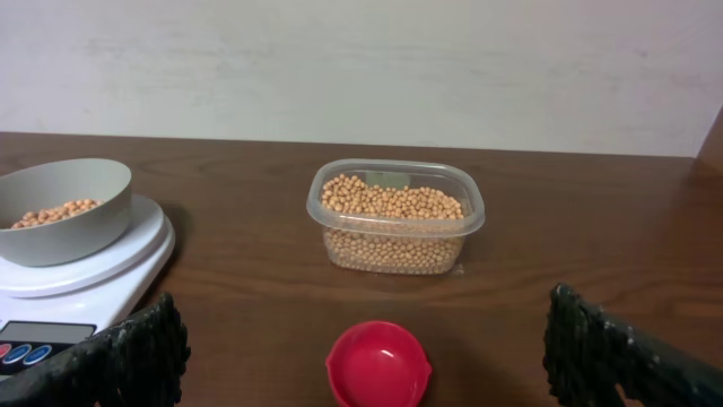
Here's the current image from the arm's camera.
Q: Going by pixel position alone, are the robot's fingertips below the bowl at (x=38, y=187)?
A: Yes.
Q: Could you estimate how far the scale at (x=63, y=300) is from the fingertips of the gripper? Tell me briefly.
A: 30.1 centimetres in a straight line.
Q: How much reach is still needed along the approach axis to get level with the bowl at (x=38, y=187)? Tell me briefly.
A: Estimated 24.1 centimetres.
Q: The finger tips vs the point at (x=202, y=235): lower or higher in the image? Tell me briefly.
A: The finger tips are lower in the image.
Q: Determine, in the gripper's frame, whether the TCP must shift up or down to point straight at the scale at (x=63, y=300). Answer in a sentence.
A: It's down in the gripper's frame.
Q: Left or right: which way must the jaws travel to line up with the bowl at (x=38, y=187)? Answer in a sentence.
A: I'd say left.
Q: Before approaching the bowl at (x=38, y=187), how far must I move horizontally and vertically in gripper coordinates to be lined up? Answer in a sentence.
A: Move 30.1 centimetres left and 5.7 centimetres down.
